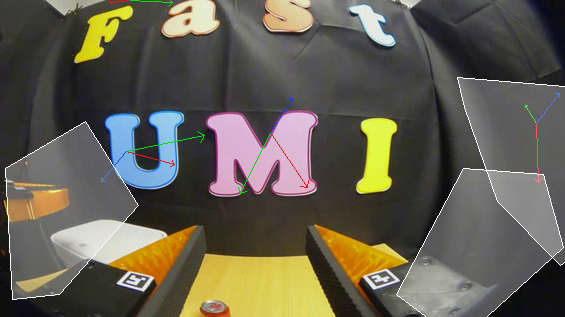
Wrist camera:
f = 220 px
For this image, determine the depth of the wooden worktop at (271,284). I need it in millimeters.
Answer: 589 millimetres
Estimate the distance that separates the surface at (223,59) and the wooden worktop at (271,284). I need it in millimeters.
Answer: 867 millimetres
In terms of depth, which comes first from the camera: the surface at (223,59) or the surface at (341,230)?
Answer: the surface at (223,59)
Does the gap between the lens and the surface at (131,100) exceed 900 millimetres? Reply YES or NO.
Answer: NO
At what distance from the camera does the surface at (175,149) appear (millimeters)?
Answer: 628 millimetres
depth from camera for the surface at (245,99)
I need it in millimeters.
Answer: 640 millimetres
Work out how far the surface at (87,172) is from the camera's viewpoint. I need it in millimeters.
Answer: 559 millimetres
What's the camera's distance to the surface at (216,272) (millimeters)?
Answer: 624 millimetres
